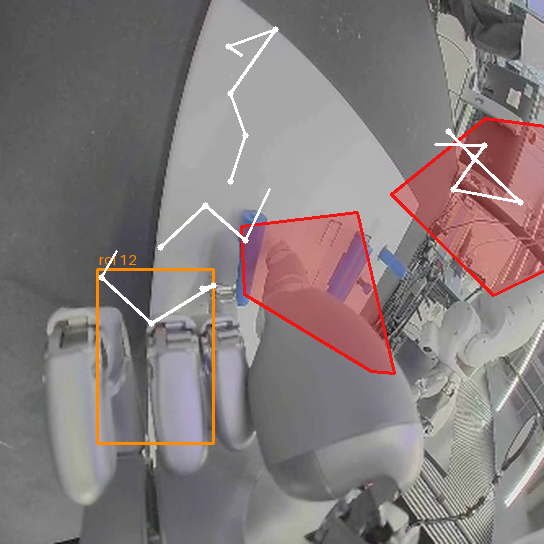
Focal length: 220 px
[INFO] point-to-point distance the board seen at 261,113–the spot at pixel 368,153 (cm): 11.4
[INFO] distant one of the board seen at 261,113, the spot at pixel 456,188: spot at pixel 456,188
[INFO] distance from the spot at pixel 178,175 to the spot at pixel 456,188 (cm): 75.0
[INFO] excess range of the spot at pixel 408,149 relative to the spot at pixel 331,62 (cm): 11.0
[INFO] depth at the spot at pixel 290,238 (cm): 15.8
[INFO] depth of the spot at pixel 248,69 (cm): 8.4
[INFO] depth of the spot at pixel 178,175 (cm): 9.1
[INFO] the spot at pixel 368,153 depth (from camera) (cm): 16.9
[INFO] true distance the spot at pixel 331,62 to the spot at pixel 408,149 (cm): 16.8
